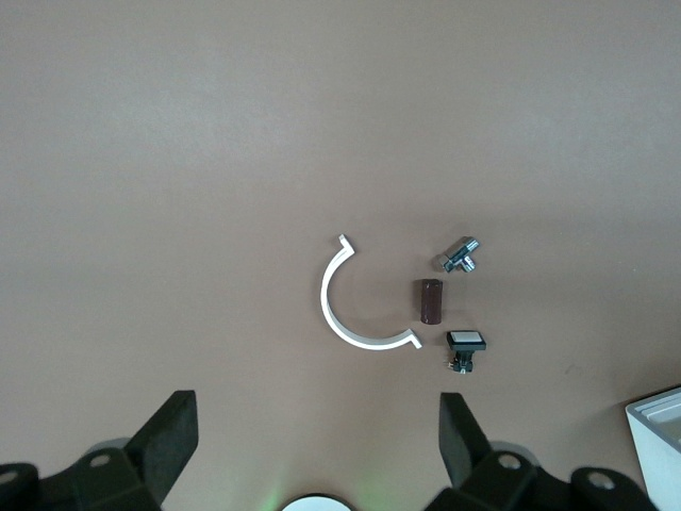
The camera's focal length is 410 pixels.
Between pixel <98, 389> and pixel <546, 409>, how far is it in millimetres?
Approximately 710 mm.
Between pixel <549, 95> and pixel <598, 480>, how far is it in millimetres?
Approximately 566 mm.
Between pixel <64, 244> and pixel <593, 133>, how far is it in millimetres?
Approximately 758 mm.
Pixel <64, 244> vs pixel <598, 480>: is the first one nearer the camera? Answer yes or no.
No.
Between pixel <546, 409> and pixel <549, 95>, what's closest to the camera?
Pixel <549, 95>.
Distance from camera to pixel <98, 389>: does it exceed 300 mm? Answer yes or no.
Yes.
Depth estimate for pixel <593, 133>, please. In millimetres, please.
Approximately 557 mm.
